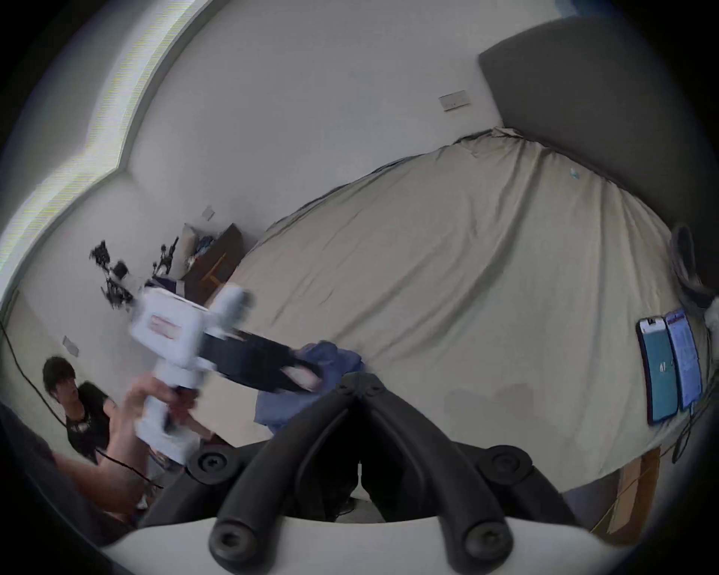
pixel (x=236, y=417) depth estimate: 39.3 cm
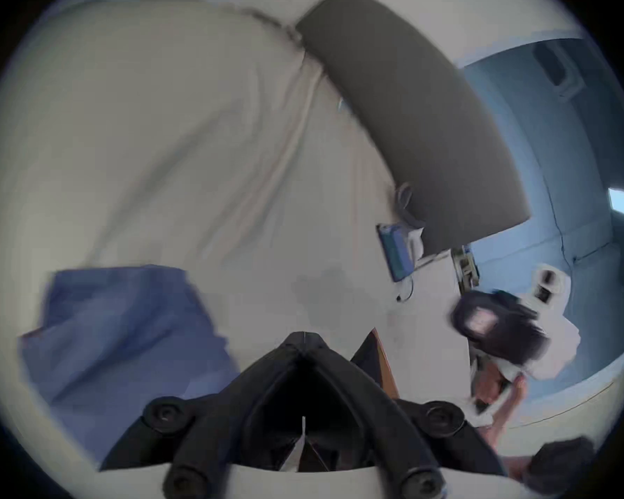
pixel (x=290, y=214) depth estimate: 30.9 cm
